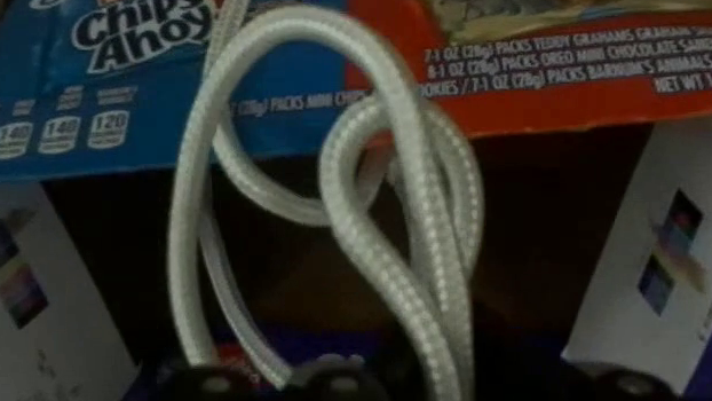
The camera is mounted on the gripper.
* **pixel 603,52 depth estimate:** 23 centimeters.
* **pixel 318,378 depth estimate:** 13 centimeters.
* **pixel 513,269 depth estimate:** 40 centimeters.
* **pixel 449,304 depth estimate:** 15 centimeters.
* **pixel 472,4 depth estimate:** 26 centimeters.
